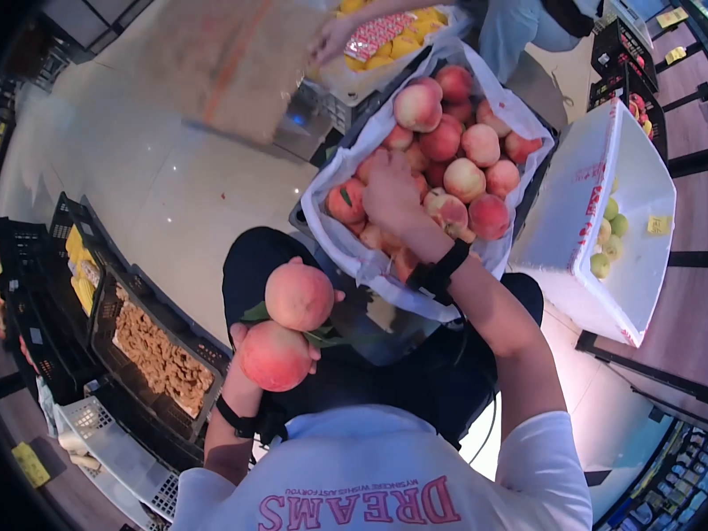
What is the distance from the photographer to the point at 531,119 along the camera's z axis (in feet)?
1.284

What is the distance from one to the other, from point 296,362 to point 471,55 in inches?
21.82

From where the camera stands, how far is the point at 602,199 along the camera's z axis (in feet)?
1.282

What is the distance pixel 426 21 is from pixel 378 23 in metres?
0.141

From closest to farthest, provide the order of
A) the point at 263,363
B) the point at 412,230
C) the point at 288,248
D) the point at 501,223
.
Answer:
the point at 263,363 → the point at 412,230 → the point at 501,223 → the point at 288,248

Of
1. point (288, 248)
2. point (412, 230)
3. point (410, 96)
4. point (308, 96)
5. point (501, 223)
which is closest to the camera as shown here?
point (412, 230)

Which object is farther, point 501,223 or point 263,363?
point 501,223

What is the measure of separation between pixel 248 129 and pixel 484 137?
443mm

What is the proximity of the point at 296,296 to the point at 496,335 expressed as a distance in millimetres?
232

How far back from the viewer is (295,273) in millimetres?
277

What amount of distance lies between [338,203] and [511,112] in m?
0.366

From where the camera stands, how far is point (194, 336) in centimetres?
66.5

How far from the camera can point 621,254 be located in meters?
0.594

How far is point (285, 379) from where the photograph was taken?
254mm

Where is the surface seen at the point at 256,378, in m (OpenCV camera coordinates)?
(-0.100, 0.114, 0.248)

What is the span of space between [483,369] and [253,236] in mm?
484

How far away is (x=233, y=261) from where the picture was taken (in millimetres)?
484

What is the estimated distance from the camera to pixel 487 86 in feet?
1.221

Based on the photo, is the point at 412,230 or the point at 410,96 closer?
the point at 412,230

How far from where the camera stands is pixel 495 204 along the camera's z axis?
1.327 feet

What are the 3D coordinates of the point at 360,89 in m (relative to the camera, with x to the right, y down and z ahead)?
(0.008, -0.360, 0.476)

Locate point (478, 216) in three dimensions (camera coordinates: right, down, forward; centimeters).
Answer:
(21.0, -8.2, 42.3)

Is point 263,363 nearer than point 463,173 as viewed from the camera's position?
Yes
